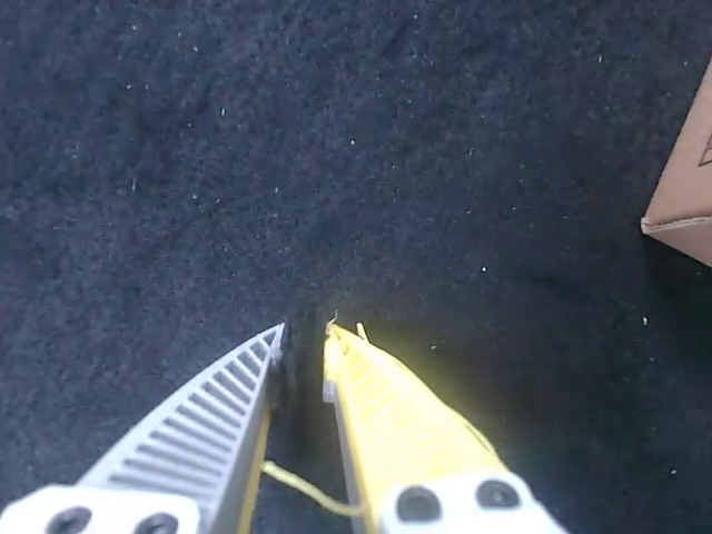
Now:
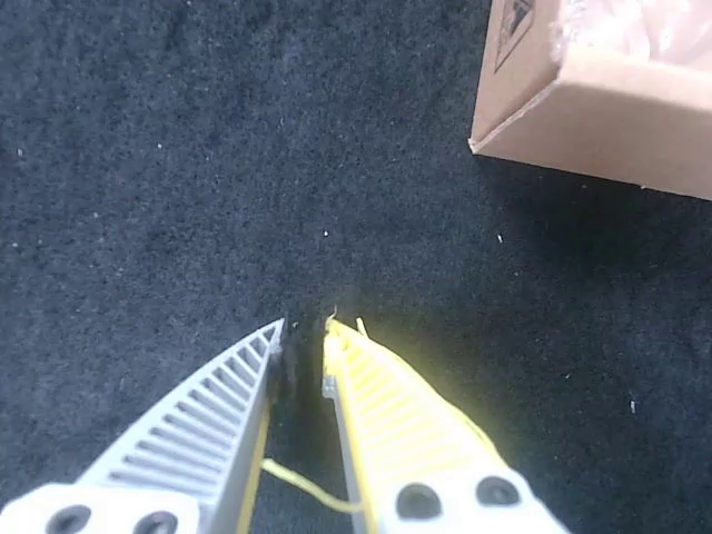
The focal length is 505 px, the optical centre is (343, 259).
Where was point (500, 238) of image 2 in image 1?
[645, 320]
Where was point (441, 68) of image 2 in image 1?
[632, 144]
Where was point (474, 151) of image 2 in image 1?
[645, 231]
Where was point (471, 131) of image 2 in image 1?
[646, 211]
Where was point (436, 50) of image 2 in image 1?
[632, 126]
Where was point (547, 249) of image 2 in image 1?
[687, 343]
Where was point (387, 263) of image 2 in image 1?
[533, 313]
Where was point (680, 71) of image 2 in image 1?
out of view
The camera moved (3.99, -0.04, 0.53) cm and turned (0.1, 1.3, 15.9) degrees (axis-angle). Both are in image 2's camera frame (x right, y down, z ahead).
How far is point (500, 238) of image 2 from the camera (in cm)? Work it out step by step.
In image 1: (645, 320)
Lens distortion: small
Corrected for the turn = (645, 320) rotated by (-0.1, -1.3, -15.9) degrees = (635, 238)
Shift in x = 635 − 500 = 135 px
Pixels from centre = 635 − 343 = 292 px
Depth = (focal length × move right − pixels from centre × move ahead) / shift = (505 × 3.99 − 292 × 0.53) / 135 = (2014.95 − 154.76) / 135 = 1860.19 / 135 = 13.8 cm
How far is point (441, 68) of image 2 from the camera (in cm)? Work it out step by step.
In image 1: (632, 144)
Lens distortion: small
Corrected for the turn = (632, 144) rotated by (-0.1, -1.3, -15.9) degrees = (575, 74)
Shift in x = 575 − 441 = 134 px
Pixels from centre = 575 − 343 = 232 px
Depth = (focal length × move right − pixels from centre × move ahead) / shift = (505 × 3.99 − 232 × 0.53) / 134 = (2014.95 − 122.96) / 134 = 1891.99 / 134 = 14.1 cm
